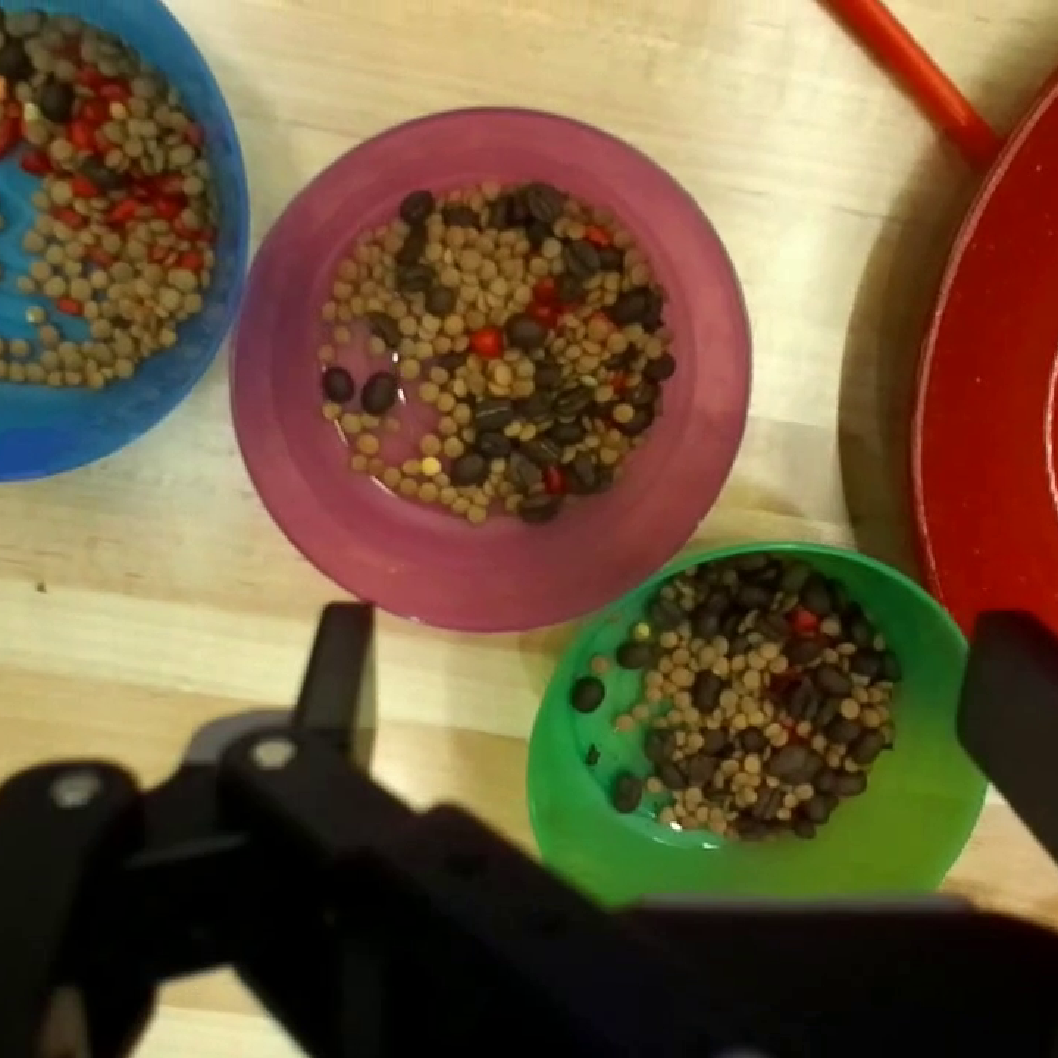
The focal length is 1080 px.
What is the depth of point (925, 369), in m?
0.27
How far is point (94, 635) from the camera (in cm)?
30.1
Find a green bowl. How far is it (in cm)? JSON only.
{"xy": [895, 835], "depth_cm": 29.7}
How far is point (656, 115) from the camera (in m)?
0.28
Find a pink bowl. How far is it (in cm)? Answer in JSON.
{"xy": [504, 575], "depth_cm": 28.3}
